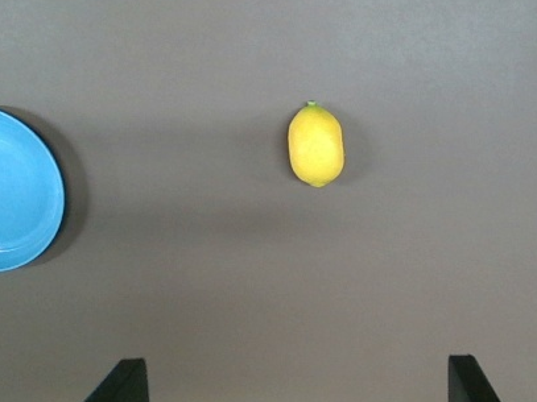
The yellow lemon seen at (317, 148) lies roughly 383mm from the fingertips.
